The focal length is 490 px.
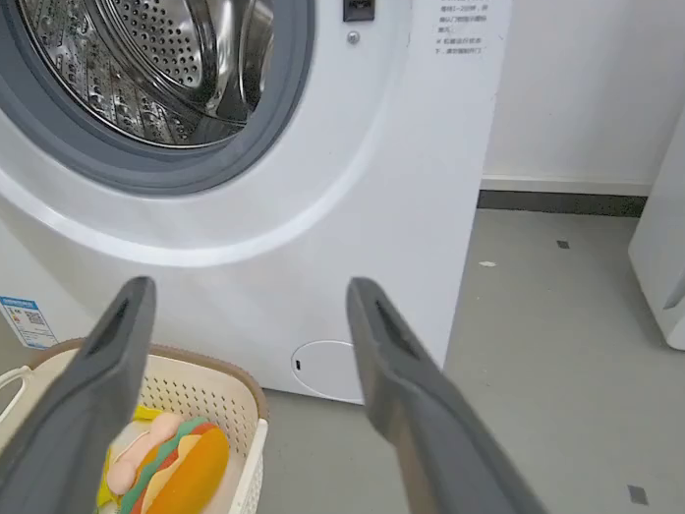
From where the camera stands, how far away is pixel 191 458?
0.49 m

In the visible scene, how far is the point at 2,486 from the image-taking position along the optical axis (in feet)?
0.18

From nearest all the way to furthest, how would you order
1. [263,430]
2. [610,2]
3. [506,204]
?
[263,430]
[610,2]
[506,204]

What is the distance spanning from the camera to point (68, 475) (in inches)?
2.41

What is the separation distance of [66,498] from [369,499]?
21.90 inches

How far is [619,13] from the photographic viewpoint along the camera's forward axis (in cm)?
77.2

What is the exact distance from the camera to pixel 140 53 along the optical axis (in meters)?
0.70

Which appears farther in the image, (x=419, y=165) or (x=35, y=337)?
(x=35, y=337)

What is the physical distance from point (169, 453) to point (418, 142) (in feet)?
1.28

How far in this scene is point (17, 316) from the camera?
62.7 cm

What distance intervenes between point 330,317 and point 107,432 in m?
0.45

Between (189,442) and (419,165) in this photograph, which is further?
(189,442)

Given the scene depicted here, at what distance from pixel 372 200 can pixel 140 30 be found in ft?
1.68

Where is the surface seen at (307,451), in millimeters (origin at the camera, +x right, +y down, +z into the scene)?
(-43, 239, 597)

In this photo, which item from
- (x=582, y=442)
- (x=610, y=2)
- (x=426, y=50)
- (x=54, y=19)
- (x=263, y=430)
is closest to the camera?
(x=426, y=50)

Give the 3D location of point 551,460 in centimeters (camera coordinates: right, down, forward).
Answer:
(23.6, 23.4, 60.7)

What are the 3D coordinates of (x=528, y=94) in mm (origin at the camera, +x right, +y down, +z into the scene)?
(293, -263, 859)

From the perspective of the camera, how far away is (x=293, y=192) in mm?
452

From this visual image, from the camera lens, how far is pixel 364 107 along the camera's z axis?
1.301ft

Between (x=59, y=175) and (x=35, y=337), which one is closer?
(x=59, y=175)

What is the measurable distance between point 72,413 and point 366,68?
356 millimetres

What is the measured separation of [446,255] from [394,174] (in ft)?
0.30

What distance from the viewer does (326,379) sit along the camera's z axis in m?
0.59
